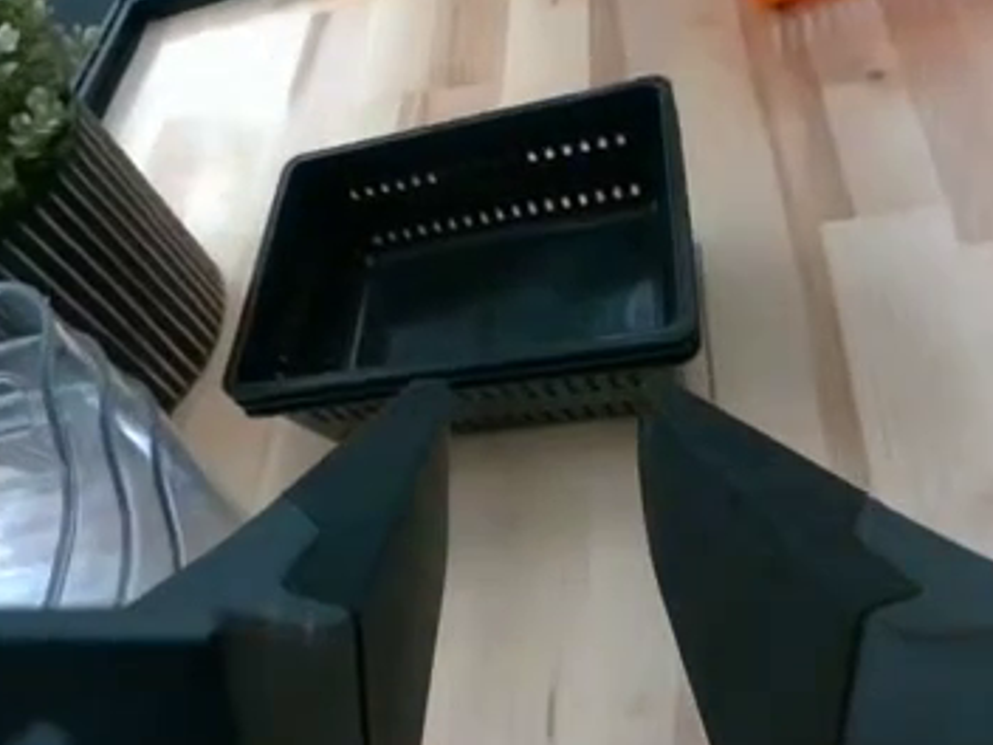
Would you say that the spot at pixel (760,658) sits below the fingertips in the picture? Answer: Yes.
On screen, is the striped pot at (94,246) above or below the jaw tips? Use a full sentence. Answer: In the shot, the striped pot at (94,246) is above the jaw tips.
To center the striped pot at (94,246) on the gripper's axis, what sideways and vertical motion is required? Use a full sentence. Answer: The gripper should go 0.152 m to the left and 0.058 m down.
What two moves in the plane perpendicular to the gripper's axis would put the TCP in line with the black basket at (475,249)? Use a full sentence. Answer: The gripper should go 0.006 m to the left and 0.074 m down.
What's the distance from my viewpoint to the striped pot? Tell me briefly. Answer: 0.348 m, roughly.
